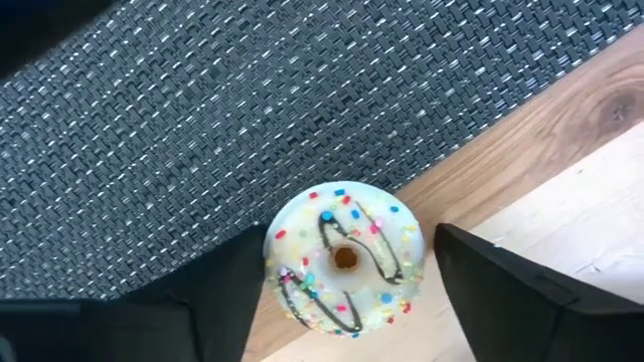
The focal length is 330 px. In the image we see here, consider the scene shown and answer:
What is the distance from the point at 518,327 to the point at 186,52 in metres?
0.110

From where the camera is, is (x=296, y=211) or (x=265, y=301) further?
(x=265, y=301)

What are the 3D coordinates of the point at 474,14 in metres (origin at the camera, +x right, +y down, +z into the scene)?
(0.041, -0.047, 0.089)

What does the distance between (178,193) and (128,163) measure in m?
0.019

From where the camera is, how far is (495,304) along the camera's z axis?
0.075m

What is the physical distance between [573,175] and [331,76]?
80 mm

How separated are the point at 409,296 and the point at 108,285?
0.109 meters

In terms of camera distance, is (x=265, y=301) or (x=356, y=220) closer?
(x=356, y=220)

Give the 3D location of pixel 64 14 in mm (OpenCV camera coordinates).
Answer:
(-76, -50, 94)

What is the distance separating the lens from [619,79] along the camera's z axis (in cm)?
9.2

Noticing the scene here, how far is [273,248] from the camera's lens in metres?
0.091

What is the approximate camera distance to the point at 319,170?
0.103 metres

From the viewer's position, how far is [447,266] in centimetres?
9.6

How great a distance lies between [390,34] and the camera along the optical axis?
0.300 feet

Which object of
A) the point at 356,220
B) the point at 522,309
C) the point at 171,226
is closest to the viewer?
the point at 522,309

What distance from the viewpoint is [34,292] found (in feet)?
0.405

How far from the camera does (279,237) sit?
9.0 centimetres

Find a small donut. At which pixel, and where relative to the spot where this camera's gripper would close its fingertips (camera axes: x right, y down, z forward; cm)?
(342, 258), offset (-0.5, 0.1, -2.0)
